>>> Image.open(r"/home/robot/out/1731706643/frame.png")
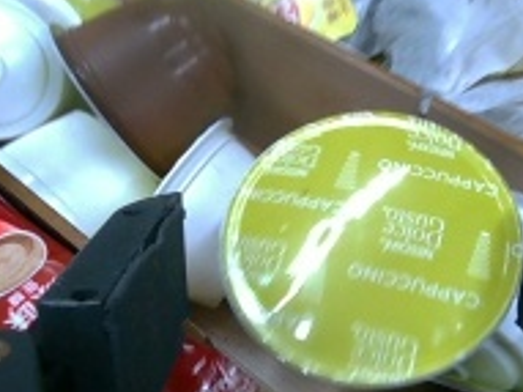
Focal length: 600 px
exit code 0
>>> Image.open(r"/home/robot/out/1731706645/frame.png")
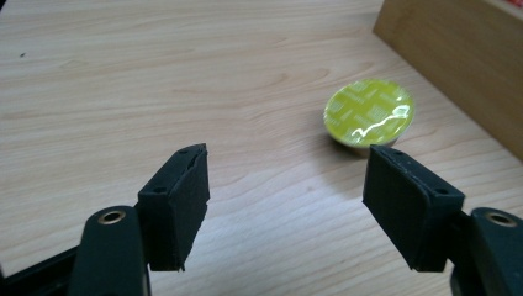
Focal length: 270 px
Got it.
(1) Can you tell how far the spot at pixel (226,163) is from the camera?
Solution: 179mm or so.
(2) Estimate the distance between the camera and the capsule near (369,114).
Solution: It's roughly 169mm from the lens.
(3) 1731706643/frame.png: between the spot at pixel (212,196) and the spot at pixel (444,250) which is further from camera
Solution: Farther: the spot at pixel (212,196)
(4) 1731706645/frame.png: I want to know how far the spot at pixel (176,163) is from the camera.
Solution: 81mm or so.
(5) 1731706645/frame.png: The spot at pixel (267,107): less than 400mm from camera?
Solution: yes
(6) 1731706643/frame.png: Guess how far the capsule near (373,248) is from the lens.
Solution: It's 101mm away.
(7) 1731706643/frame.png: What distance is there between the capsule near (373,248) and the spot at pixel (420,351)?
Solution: About 19mm, straight-line.
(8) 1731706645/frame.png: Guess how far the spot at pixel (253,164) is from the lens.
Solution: Roughly 181mm from the viewpoint.
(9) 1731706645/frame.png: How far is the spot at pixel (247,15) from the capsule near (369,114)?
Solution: The distance is about 213mm.
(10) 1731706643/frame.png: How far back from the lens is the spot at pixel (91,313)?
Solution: It's roughly 62mm from the lens.
